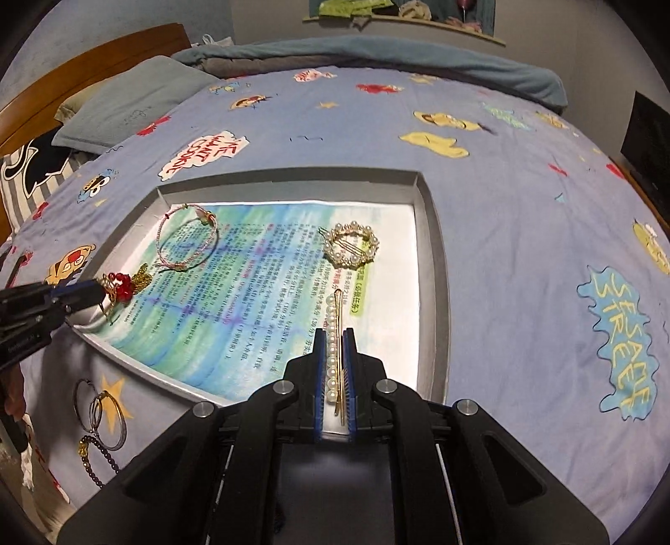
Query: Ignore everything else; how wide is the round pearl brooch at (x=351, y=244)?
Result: 42 mm
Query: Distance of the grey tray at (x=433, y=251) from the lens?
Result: 147 mm
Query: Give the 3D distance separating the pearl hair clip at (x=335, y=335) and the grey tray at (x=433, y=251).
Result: 77 mm
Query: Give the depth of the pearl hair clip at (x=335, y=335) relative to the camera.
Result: 143 mm
